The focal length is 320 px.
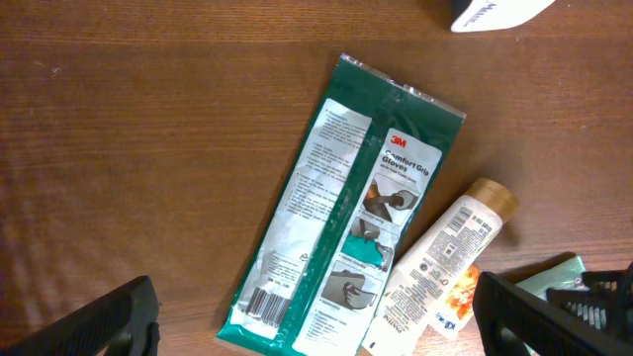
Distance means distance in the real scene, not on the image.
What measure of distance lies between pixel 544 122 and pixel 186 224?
412 millimetres

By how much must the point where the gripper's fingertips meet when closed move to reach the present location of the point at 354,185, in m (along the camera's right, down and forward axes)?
(0.037, -0.027, 0.221)

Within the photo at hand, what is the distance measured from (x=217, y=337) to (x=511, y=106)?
40.5 cm

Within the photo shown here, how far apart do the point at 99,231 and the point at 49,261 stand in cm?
5.1

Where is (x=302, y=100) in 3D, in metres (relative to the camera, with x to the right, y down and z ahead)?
(-0.015, -0.078, 0.322)

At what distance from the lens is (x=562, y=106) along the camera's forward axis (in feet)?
1.22

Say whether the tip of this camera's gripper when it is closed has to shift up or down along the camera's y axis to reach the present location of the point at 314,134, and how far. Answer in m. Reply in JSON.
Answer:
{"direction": "up", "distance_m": 0.076}

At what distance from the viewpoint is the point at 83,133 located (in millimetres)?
293

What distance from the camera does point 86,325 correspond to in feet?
0.22

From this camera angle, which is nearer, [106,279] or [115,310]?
[115,310]

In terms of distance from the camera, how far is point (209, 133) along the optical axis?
31.0cm

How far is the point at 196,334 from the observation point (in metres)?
0.32

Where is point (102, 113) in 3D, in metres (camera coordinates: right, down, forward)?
(-0.199, -0.060, 0.294)

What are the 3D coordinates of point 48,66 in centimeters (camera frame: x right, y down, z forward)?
(-24.1, -10.0, 28.6)

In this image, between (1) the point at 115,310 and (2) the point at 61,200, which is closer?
(1) the point at 115,310

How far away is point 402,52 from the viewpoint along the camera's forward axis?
1.103 ft

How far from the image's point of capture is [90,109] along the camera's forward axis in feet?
0.96

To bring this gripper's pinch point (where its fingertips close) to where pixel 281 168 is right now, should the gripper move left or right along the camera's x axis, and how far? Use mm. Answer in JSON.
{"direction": "left", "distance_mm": 35}

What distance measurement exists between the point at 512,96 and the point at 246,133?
0.30 m

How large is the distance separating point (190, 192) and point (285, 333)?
0.549ft

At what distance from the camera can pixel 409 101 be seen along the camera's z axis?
32.1cm

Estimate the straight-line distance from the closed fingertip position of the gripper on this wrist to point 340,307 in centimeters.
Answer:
24.1

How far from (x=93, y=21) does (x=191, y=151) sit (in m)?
0.14

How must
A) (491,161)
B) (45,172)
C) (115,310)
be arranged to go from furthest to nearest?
(491,161), (45,172), (115,310)

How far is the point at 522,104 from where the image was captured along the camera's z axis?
1.197ft

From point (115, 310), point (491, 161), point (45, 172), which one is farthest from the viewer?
point (491, 161)

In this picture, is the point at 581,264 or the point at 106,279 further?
the point at 581,264
